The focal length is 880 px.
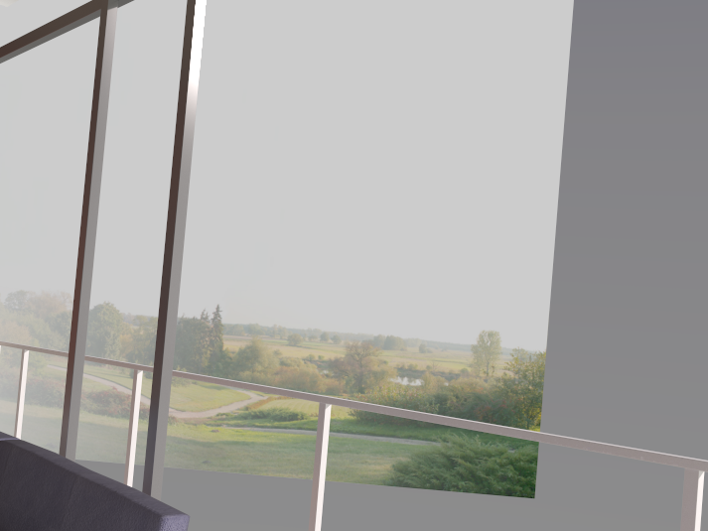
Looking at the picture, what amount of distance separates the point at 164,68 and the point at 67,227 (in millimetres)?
4659

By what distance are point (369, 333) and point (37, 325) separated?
8259 mm

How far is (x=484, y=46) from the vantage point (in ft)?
74.3

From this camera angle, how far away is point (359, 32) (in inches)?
884

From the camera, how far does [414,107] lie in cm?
2240

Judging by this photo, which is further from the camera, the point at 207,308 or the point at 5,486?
the point at 207,308

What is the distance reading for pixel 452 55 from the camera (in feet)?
74.0

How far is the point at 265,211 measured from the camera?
22.0m

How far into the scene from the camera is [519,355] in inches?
871

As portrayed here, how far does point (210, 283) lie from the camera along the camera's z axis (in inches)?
856

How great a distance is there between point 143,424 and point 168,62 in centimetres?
907

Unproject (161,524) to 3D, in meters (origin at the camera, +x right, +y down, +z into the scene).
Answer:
(-0.36, 0.49, 1.63)

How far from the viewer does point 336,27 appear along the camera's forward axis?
2243 cm

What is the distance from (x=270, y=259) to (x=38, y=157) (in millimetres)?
6337

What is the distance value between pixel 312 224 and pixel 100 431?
7329 millimetres

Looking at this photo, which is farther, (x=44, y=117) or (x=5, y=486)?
(x=44, y=117)

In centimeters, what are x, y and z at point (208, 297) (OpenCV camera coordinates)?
(-363, 79, 2172)

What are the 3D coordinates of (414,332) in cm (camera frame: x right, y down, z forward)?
(150, 168, 2198)

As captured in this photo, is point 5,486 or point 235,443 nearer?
point 5,486

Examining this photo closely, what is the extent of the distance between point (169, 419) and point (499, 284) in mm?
8880

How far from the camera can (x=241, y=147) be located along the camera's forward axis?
72.3 feet
